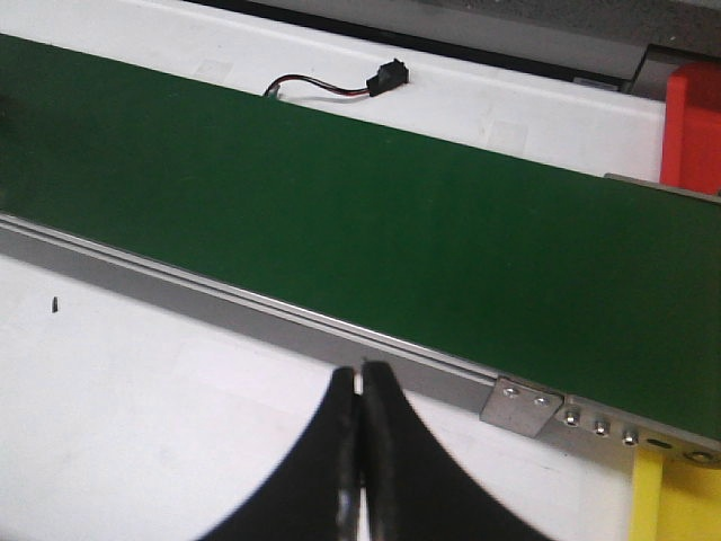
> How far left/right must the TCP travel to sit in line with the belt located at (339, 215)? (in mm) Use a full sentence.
To line the gripper up with the belt located at (339, 215), it needs to move 15mm left.
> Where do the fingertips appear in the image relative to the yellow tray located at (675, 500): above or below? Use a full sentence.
The fingertips appear above the yellow tray located at (675, 500) in the image.
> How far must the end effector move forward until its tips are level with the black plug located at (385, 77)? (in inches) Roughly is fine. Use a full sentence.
The black plug located at (385, 77) lies ahead of the gripper tips, along the gripper axis, by 17in.
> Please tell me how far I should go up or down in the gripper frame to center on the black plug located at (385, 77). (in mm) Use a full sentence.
The up/down offset of the black plug located at (385, 77) from the tool axis, in gripper coordinates, is 47mm up.
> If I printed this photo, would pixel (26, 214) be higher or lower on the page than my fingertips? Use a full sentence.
In the photo, pixel (26, 214) appears higher than the fingertips.
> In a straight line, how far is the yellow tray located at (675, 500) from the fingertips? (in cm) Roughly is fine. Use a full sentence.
The gap between the jaw tips and the yellow tray located at (675, 500) is about 28cm.
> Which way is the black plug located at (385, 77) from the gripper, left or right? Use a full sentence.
To bring the tool in line with the black plug located at (385, 77), nudge it right.
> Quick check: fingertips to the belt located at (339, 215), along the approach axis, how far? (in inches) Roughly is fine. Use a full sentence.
The along-axis distance from the fingertips to the belt located at (339, 215) works out to 9in.
